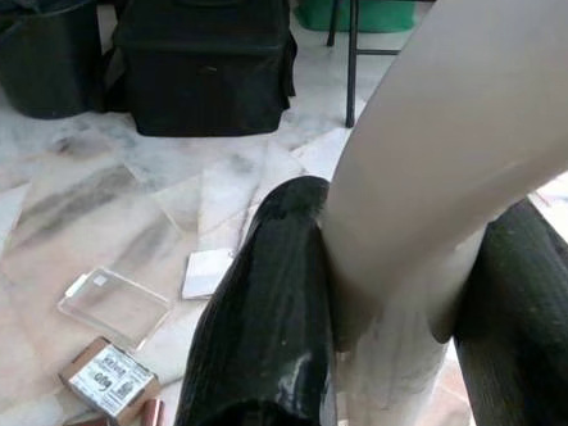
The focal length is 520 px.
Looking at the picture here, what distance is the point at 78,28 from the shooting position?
1.10m

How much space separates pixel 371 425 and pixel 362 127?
7.0 cm

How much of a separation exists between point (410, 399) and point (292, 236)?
2.11 inches

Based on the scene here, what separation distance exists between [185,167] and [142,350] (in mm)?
429

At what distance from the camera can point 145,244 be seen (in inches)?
38.69

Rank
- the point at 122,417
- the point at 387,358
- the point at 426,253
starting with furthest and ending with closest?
the point at 122,417
the point at 387,358
the point at 426,253

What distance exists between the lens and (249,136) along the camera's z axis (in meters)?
1.21

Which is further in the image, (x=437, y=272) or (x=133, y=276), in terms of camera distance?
(x=133, y=276)

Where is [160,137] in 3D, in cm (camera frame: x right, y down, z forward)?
(-27.7, -17.1, 119.3)

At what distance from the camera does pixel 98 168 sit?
1.12 meters

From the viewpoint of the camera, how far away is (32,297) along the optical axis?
90.2cm

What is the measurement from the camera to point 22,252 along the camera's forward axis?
963 millimetres

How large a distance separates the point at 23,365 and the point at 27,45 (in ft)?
2.08

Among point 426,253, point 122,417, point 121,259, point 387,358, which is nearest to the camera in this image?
point 426,253

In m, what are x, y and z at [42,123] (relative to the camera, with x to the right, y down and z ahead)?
(-0.543, -0.202, 1.206)

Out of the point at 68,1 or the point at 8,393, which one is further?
the point at 68,1

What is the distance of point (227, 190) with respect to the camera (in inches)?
42.92

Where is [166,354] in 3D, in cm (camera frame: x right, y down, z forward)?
(-18.5, 22.3, 83.7)

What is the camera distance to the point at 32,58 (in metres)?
1.10

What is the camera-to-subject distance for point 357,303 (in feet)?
0.23

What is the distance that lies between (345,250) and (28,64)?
121.2 centimetres

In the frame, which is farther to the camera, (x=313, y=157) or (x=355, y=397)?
(x=313, y=157)

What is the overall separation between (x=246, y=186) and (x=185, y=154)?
16.9cm
